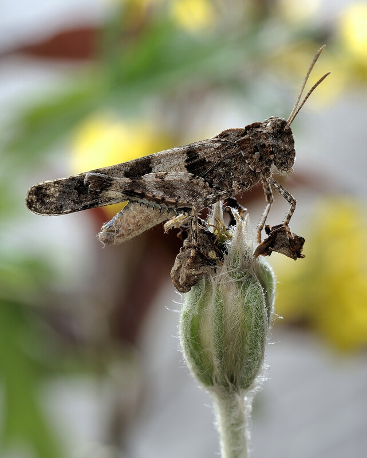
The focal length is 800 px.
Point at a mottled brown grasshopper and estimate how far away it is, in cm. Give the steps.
Pixel: (180, 178)
Edges: (31, 210), (292, 148)
Span in the image = √((292 - 31)² + (210 - 148)²) = 268 px
True span ≈ 2.7 cm
Depth = focal length · true span / span in the image = 800 · 2.7 / 268 = 8.1 cm
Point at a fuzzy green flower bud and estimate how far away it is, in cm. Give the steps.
Pixel: (229, 334)
Edges: (224, 456), (235, 212)
Span in the image = √((235 - 224)² + (456 - 212)²) = 244 px
True span ≈ 2.0 cm
Depth = focal length · true span / span in the image = 800 · 2.0 / 244 = 6.6 cm
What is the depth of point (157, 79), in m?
0.104
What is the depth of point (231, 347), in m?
0.064
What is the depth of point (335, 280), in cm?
11.3
